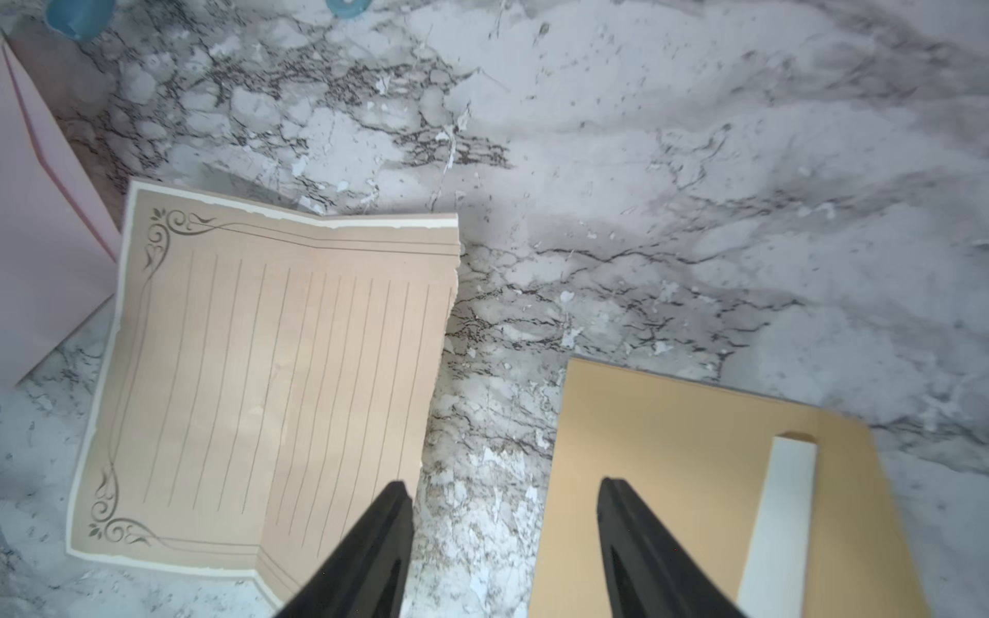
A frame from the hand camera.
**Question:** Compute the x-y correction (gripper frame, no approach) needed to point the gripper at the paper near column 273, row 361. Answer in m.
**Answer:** left 0.126 m and down 0.024 m

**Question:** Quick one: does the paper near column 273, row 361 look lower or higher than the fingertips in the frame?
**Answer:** higher

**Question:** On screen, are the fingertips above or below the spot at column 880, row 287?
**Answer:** below

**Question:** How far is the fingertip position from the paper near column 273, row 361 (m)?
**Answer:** around 0.161 m

